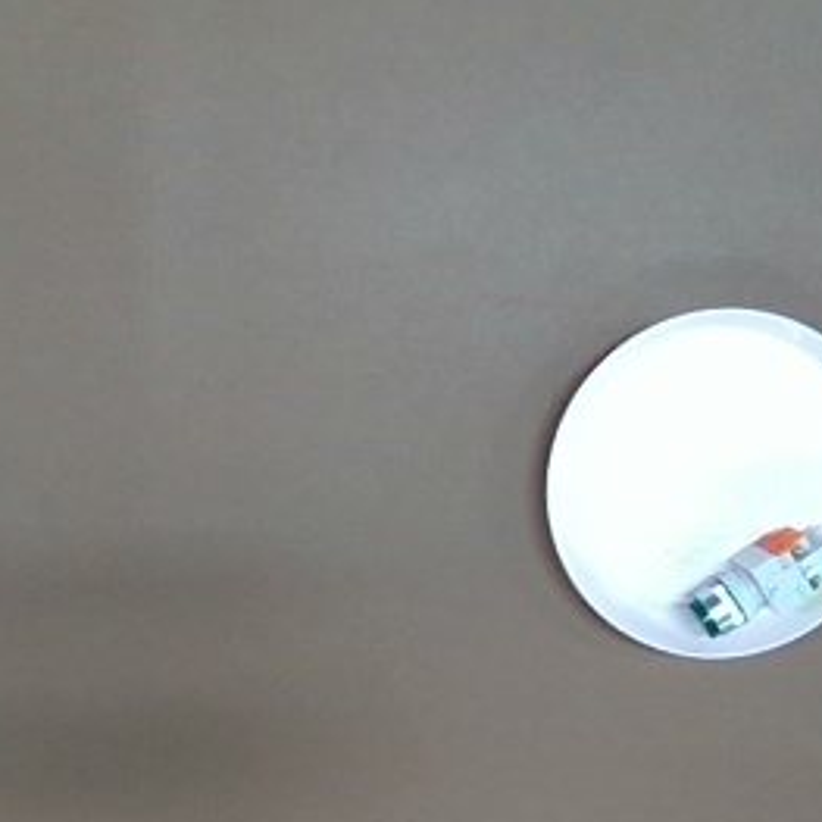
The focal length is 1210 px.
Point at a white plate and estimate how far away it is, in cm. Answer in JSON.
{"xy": [726, 426], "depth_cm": 64.0}
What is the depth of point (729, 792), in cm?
67.7
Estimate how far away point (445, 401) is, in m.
0.646
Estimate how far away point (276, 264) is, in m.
0.636
